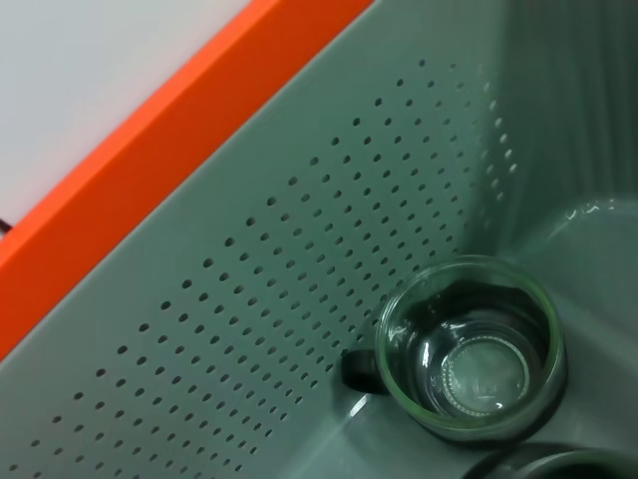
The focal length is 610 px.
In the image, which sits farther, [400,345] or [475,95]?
[400,345]

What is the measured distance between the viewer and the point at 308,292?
0.24m

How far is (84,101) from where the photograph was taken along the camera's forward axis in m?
0.17

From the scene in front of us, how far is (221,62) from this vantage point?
0.17 metres

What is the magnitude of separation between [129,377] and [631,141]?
22.3 centimetres

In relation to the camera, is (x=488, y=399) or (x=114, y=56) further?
(x=488, y=399)

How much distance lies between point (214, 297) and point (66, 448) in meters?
0.07

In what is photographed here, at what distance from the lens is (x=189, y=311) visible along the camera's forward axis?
0.700 feet

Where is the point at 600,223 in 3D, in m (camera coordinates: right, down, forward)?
(0.139, -0.010, 0.296)

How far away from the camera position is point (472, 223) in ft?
0.92

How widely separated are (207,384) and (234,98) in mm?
116

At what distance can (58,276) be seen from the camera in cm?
17.8

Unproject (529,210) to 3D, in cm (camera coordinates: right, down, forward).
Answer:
(10.5, -1.6, 29.6)

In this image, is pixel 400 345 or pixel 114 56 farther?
pixel 400 345

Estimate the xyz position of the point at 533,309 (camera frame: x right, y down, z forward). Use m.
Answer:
(0.095, 0.029, 0.263)

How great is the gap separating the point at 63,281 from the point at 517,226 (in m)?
0.21

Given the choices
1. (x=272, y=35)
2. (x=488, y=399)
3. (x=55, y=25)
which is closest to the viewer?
(x=55, y=25)

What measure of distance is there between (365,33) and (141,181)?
8.3 centimetres

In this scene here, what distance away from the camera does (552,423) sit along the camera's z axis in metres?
0.26

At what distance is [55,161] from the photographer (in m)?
0.17

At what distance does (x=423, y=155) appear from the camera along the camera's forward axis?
239 millimetres

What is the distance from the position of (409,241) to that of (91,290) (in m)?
0.14

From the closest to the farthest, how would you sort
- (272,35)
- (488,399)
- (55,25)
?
(55,25) < (272,35) < (488,399)
